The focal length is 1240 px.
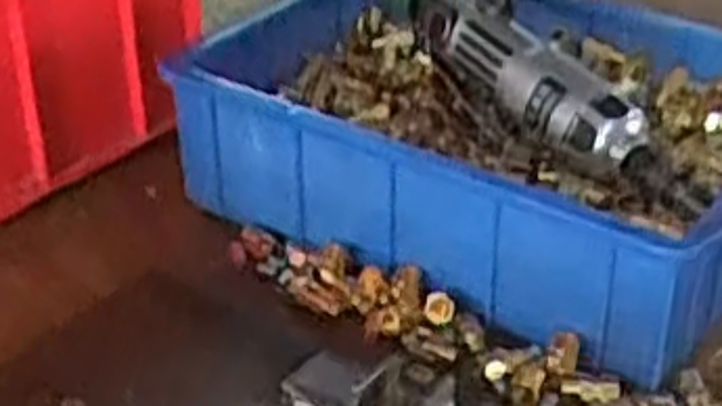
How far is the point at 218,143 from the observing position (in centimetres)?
62.1

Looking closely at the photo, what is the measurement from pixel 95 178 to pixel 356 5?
0.594 feet

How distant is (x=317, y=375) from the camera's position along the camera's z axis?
20.02 inches

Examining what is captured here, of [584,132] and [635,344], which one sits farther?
[584,132]

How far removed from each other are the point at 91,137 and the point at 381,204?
216mm

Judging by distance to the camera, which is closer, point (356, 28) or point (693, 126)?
point (693, 126)

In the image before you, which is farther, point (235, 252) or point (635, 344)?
point (235, 252)

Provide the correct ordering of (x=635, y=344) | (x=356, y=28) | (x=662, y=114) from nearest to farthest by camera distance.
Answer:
(x=635, y=344)
(x=662, y=114)
(x=356, y=28)

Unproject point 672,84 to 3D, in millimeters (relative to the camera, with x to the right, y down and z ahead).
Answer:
(156, -59, 626)

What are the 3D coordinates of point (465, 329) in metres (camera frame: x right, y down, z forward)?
(0.046, 0.056, 0.552)

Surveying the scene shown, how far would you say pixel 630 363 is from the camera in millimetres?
518

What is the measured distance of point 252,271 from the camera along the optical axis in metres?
0.61

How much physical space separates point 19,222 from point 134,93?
0.344ft

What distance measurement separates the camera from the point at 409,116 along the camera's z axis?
0.67 m

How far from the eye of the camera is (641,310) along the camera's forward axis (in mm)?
497

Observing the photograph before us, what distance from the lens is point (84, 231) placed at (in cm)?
64.1

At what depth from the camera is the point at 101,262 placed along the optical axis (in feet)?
2.03

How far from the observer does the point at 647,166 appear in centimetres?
55.1

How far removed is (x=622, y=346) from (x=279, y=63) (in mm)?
289

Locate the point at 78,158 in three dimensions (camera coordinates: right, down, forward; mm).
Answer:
(-159, -25, 697)

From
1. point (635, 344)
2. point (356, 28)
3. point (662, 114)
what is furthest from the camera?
point (356, 28)

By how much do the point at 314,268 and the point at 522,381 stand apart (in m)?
0.12

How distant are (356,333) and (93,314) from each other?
119mm
